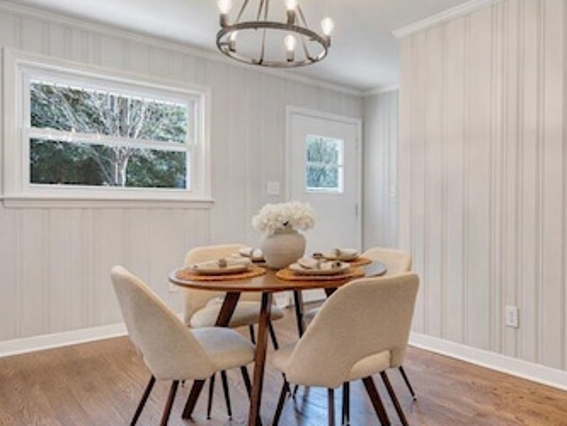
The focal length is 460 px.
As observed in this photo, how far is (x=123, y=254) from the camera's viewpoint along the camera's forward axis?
3.98 m

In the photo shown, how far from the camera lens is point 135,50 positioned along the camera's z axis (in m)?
4.02

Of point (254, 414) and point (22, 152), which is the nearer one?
point (254, 414)

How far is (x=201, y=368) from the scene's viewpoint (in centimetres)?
175

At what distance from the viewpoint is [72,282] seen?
3800 mm

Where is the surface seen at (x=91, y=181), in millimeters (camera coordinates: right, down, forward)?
(-1403, -240, 3935)

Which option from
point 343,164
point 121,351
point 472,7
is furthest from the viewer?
point 343,164

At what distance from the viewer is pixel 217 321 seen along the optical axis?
2400mm

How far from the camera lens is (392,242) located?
508cm

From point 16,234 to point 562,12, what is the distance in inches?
150

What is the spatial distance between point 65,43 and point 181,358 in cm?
292

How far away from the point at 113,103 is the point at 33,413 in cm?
234

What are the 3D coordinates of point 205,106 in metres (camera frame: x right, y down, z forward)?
(-0.63, -0.93, 4.31)

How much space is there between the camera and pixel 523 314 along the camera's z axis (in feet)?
8.34

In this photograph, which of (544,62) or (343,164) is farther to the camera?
(343,164)

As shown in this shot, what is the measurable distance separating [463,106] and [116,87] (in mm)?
2698

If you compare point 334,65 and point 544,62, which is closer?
point 544,62

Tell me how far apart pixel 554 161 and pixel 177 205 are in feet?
9.87

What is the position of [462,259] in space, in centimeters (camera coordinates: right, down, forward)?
(122, 32, 296)

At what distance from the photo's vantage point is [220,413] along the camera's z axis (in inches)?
96.3

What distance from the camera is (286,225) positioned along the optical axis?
213cm

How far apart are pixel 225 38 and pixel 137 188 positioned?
2.04 meters

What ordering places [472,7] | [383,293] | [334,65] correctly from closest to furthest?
1. [383,293]
2. [472,7]
3. [334,65]
